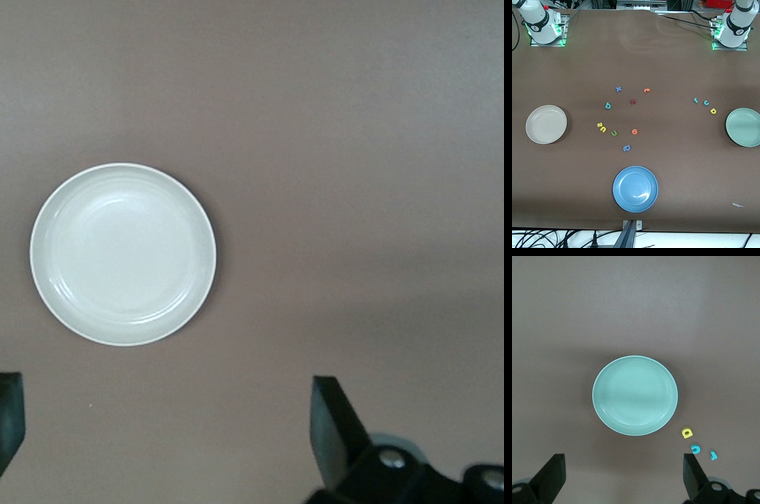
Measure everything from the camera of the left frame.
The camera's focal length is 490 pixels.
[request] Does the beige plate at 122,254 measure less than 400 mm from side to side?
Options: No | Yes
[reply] Yes
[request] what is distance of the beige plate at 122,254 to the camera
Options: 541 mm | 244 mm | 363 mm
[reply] 541 mm
